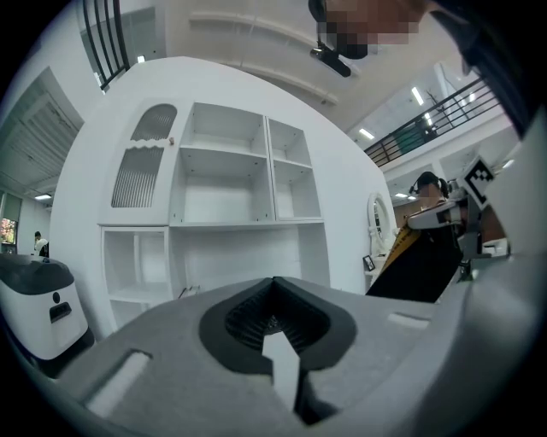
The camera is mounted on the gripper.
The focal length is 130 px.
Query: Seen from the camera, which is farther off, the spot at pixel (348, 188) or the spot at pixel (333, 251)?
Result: The spot at pixel (348, 188) is further away.
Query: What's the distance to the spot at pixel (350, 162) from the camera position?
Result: I'd say 134.2 centimetres.
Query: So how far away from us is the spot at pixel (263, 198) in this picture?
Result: Roughly 61.3 centimetres.
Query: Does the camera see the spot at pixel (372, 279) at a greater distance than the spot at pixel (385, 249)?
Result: no
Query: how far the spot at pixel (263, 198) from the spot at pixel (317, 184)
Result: Looks like 32.6 centimetres.
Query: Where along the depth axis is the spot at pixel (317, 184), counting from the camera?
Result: Its depth is about 70.4 centimetres.
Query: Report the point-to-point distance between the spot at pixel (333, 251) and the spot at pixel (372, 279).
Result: My estimate is 60.8 centimetres.
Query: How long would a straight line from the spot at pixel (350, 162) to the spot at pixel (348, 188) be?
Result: It's about 41.8 centimetres.
